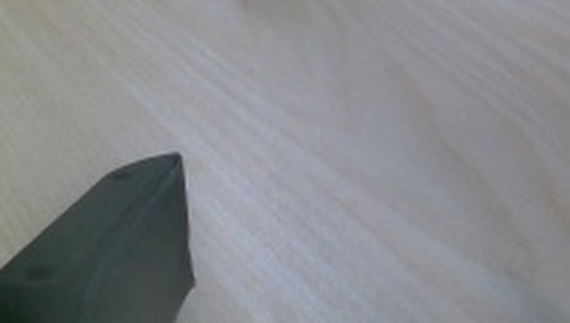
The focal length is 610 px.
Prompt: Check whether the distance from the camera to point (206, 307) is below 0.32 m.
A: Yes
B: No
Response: A: Yes

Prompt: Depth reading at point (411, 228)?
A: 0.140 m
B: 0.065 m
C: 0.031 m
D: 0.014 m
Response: A: 0.140 m

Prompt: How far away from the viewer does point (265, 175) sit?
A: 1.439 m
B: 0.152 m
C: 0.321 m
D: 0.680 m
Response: B: 0.152 m

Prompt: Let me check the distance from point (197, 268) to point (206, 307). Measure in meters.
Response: 0.010 m

